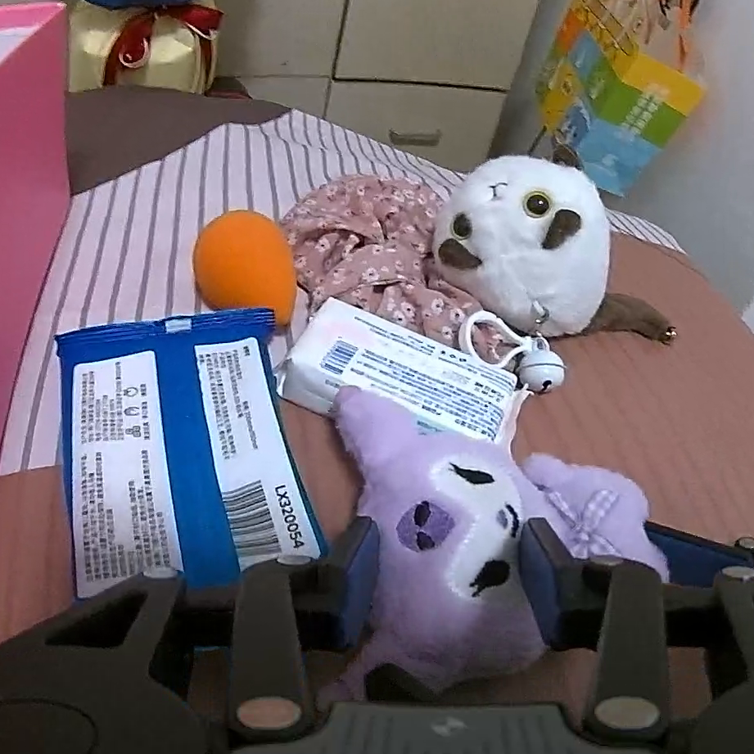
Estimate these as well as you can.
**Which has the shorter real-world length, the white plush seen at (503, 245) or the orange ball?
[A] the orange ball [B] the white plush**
A

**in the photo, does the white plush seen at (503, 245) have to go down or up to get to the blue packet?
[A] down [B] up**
A

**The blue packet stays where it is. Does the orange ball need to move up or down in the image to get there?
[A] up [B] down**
B

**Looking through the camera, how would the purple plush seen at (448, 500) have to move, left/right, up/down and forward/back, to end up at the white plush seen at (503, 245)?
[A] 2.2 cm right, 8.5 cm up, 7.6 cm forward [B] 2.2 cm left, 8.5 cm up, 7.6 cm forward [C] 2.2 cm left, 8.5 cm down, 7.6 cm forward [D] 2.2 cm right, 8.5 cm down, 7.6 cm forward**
A

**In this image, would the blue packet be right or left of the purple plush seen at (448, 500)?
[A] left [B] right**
A

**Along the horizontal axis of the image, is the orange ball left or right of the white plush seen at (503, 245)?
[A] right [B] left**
B

